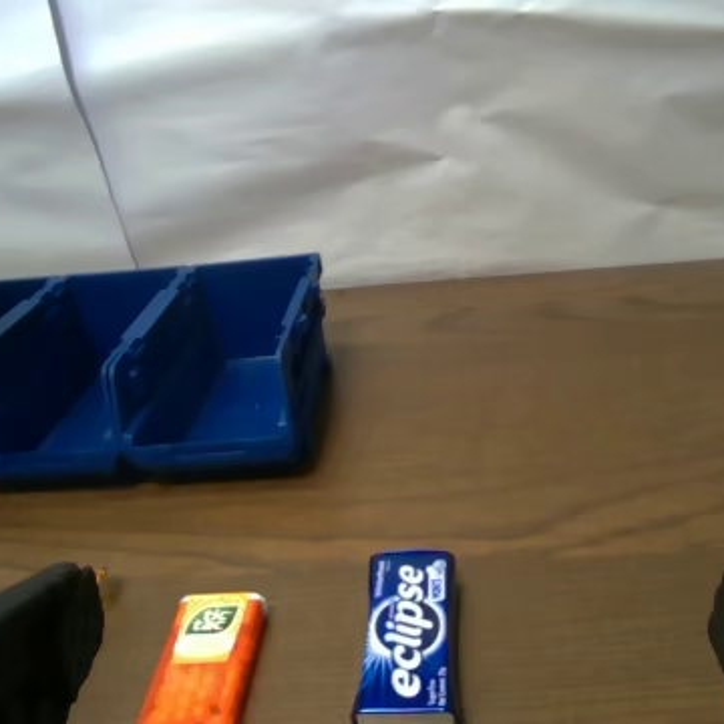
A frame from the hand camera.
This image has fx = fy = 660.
Q1. Moving the blue box at 149,371 which way, right or left, would make it more off-centre in the picture?
A1. left

Q2. Which image half, right or left, should the arm drop a lid in so it shares a side with the orange box at 200,686?
A2. left

Q3. If this picture were projected onto a translucent screen, which side would the orange box at 200,686 be on for someone watching from behind it: right or left?
A3. right

Q4. If a hand at the photo's centre reaches for the blue box at 149,371, does it go right or left?
A4. left

